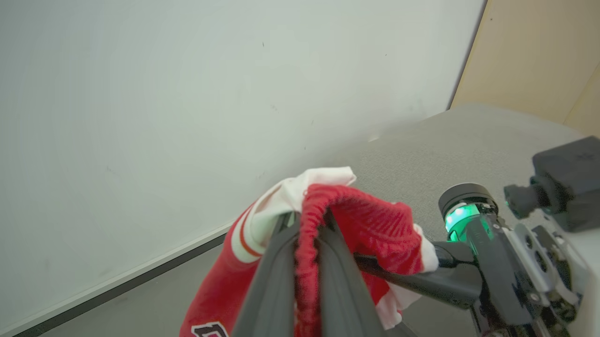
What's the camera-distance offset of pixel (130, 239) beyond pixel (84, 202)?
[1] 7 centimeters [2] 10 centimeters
[2] 10 centimeters
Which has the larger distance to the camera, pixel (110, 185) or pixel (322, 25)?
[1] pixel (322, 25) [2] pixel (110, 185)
[1] pixel (322, 25)
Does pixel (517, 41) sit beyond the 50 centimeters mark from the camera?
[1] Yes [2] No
[1] Yes
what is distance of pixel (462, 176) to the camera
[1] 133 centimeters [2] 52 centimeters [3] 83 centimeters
[2] 52 centimeters
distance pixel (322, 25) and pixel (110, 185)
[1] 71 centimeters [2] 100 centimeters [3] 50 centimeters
[1] 71 centimeters
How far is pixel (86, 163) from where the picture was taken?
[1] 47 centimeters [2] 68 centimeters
[1] 47 centimeters
